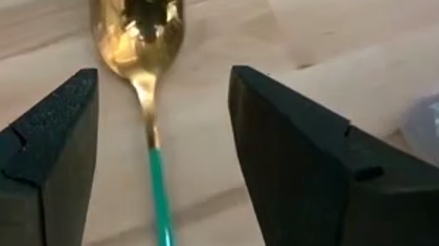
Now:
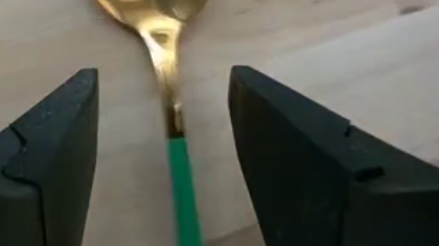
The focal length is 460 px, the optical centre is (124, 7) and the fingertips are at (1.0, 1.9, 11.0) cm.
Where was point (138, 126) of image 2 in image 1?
[130, 143]
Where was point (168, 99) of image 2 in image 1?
[149, 123]
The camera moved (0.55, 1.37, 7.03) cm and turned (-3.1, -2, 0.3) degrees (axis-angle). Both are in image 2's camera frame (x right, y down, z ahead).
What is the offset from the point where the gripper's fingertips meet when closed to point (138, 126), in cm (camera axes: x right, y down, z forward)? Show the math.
Same point in image 1: (130, 143)
Lens distortion: small, but the point shifts too little to triangulate reliably
Estimated depth ≈ 11.5 cm
Right of the camera = (x - centre x) × depth / focal length = (138 - 124) × 11.5 / 460 = 0.3 cm
Down from the camera = (y - centre y) × depth / focal length = (126 - 7) × 11.5 / 460 = 3.0 cm
From the fingertips = (right, down, depth) - fingertips = (0.3, 3.0, 11.5) - (1.0, 1.9, 11.0) = (-0.7, 1.1, 0.5) cm
Is that point where the fingertips would close? maybe
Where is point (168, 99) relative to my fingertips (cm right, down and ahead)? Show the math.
Same point in image 1: (149, 123)
Lens distortion: small
Corrected for the turn = (149, 123) rotated by (3.1, 2, -0.3) degrees = (165, 97)
Disparity in x = 165 - 168 = -3 px, too small to triangulate
Estimated depth ≈ 11.3 cm
Right of the camera = (x - centre x) × depth / focal length = (168 - 124) × 11.3 / 460 = 1.1 cm
Down from the camera = (y - centre y) × depth / focal length = (99 - 7) × 11.3 / 460 = 2.3 cm
From the fingertips = (right, down, depth) - fingertips = (1.1, 2.3, 11.3) - (1.0, 1.9, 11.0) = (0.1, 0.4, 0.3) cm
Is that point where the fingertips would close? yes
